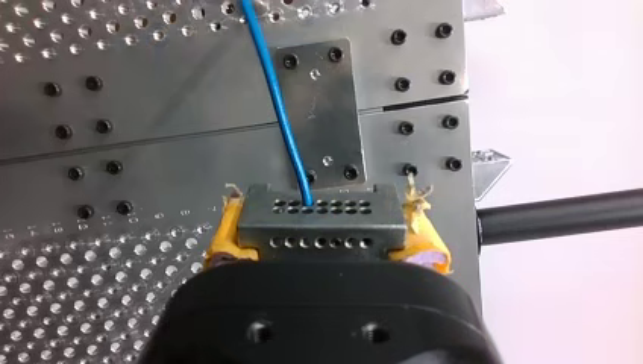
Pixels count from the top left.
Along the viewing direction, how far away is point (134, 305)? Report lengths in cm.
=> 36.4 cm
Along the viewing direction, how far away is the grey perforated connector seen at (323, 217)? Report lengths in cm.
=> 12.0 cm
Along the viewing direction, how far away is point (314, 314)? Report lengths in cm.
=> 7.6 cm
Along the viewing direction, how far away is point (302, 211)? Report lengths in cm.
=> 12.3 cm
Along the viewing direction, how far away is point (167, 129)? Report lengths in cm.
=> 32.9 cm
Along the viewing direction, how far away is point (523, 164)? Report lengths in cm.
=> 36.3 cm
